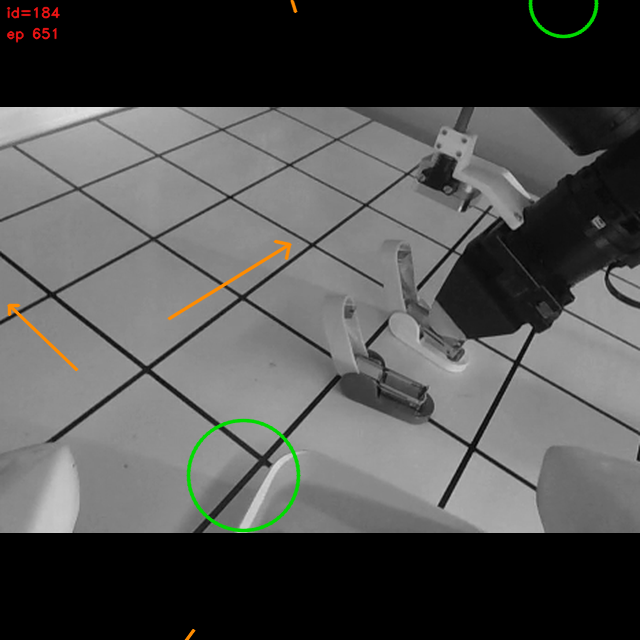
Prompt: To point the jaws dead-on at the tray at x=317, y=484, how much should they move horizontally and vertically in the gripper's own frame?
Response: 0.007 meters to the right, 0.165 meters down

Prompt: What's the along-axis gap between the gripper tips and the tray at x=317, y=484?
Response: 0.148 meters

